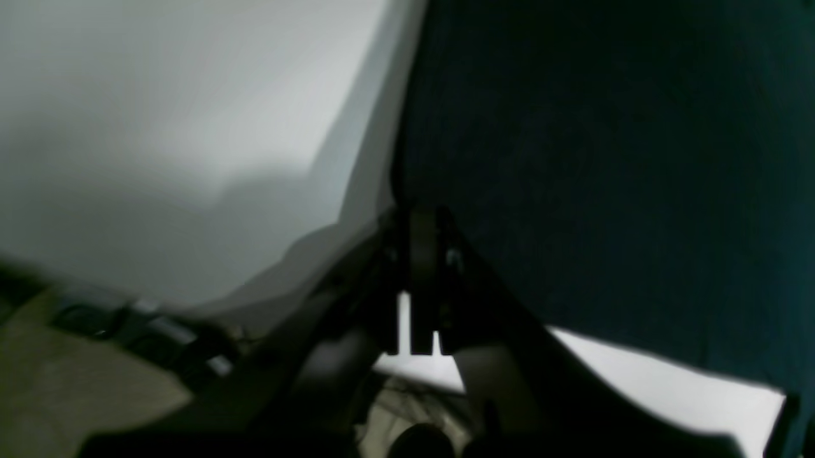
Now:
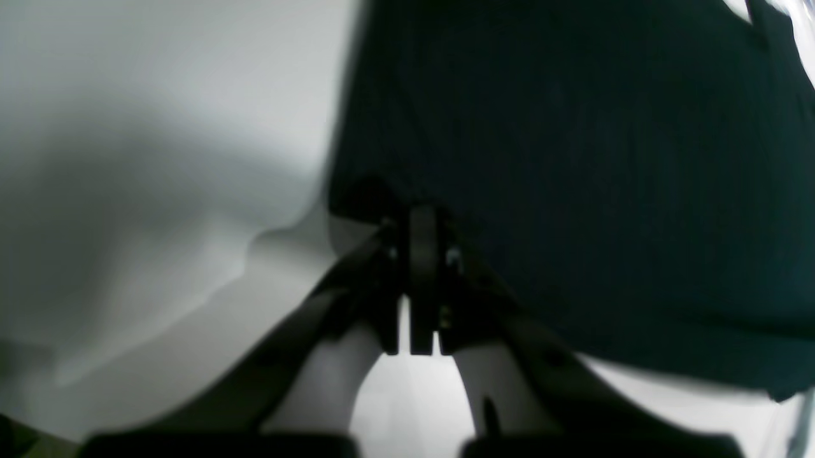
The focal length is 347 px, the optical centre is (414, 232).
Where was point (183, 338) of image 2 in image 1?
[167, 120]
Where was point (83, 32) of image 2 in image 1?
out of view
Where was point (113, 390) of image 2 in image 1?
[41, 175]
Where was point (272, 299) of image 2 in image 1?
[311, 100]
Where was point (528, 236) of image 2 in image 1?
[648, 106]
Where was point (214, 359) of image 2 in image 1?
[215, 165]
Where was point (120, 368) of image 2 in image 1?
[55, 142]
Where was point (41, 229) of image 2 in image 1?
out of view
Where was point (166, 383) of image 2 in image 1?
[133, 185]
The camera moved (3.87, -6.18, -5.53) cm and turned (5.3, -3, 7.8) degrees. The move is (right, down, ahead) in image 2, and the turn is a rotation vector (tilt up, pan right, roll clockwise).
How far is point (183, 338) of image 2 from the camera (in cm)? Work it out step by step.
Match in image 1: (167, 120)
Lens distortion: small
With the camera's turn undone = (167, 120) rotated by (-5.3, 3, -7.8) degrees = (188, 189)
Disparity in y = 189 - 338 = -149 px
Pixels from centre = 189 - 232 = -43 px
Depth = (focal length · move down - pixels from centre · move ahead) / disparity = (347 · (-6.18) - (-43) · (-5.53)) / (-149) = (-2144.46 - 237.79) / (-149) = -2382.25 / (-149) = 16.0 cm
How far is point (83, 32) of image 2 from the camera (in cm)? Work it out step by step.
Match in image 1: out of view, so can't triangulate
Estimated depth ≈ 15.7 cm
